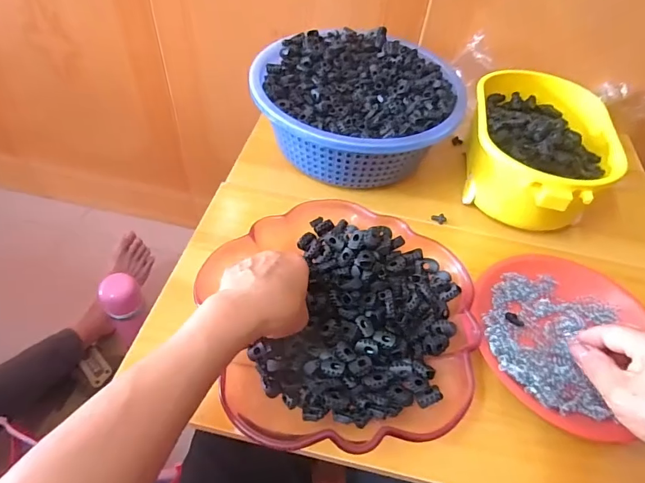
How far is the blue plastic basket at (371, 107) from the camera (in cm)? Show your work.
Opposite edges: (250, 94), (466, 94)
Actual size ≈ 29.7 cm
Size in the image = 466 − 250 = 216 px
Focal length ≈ 420 px
Distance = focal length × actual size ÷ size in the image = 420 × 29.7 ÷ 216 = 57.8 cm
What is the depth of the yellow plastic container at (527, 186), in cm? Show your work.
Opposite edges: (466, 156), (627, 157)
Actual size ≈ 21.1 cm
Size in the image = √((627 − 466)² + (157 − 156)²) = 161 px
Distance = focal length × actual size ÷ size in the image = 420 × 21.1 ÷ 161 = 55.0 cm
